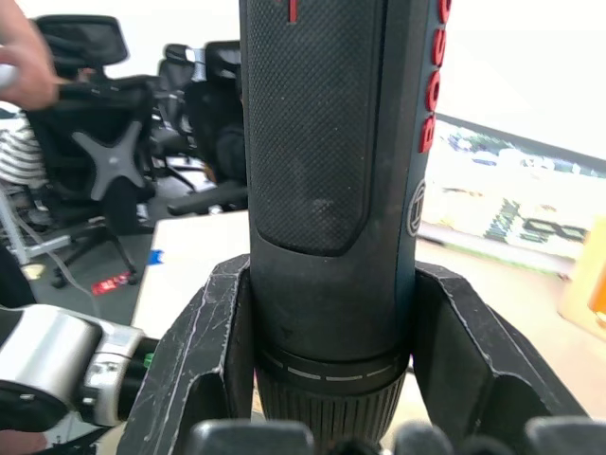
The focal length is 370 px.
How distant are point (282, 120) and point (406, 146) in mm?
21

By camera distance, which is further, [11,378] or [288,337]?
[11,378]

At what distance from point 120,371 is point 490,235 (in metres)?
0.48

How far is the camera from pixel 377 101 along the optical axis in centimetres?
5.7

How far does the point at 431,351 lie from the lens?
0.08 m

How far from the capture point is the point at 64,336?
247 millimetres

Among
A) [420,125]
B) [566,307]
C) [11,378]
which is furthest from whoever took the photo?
[566,307]

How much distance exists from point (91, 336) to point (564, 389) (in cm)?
27.9

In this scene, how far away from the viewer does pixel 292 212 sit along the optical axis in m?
0.07

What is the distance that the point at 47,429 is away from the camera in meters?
0.24

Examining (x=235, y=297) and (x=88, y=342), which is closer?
(x=235, y=297)

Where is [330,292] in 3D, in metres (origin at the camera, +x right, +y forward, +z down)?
(0.004, 0.069, 0.012)

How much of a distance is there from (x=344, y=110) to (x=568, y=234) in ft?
1.89

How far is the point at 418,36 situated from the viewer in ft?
0.18

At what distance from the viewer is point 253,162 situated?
0.07 meters

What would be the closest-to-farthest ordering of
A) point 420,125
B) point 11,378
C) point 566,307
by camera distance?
point 420,125
point 11,378
point 566,307

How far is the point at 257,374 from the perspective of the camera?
3.48 inches

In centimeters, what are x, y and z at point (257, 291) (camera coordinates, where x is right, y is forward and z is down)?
(-1.0, 7.7, 1.3)

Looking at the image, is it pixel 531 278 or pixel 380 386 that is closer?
pixel 380 386

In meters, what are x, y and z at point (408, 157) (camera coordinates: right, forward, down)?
(0.017, 0.063, -0.012)

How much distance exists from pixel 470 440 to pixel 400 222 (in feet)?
0.11

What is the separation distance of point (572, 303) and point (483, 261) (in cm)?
12.9

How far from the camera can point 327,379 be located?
7.8 centimetres
